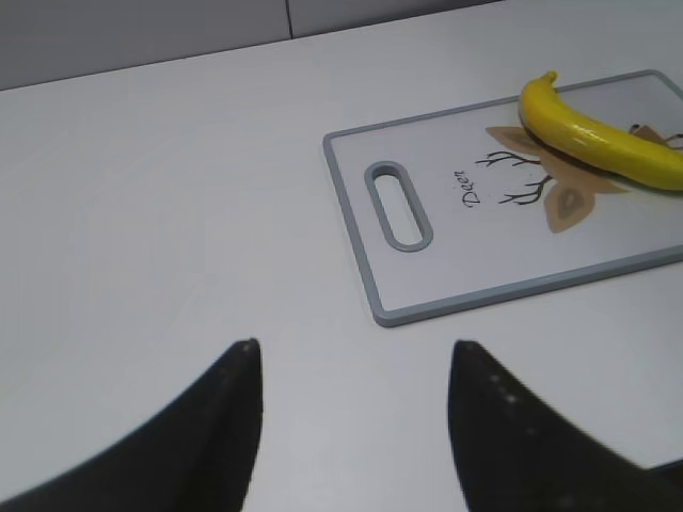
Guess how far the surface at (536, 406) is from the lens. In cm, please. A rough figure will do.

9cm

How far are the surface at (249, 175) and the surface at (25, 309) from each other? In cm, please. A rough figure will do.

22cm

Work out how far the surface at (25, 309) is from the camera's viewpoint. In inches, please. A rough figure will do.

16in

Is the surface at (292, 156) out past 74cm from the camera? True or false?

false

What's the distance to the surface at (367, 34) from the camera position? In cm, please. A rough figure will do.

65cm

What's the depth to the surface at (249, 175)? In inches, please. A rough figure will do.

20in

